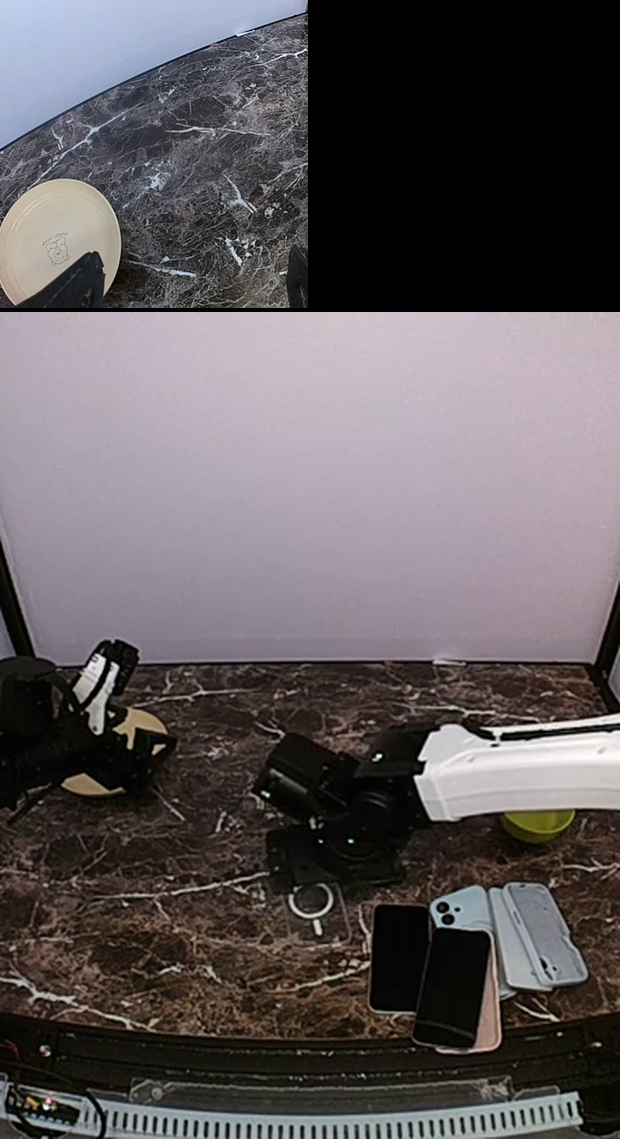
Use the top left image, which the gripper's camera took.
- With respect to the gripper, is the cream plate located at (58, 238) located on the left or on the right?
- Left.
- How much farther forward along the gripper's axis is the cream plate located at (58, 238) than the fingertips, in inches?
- 5.7 inches.
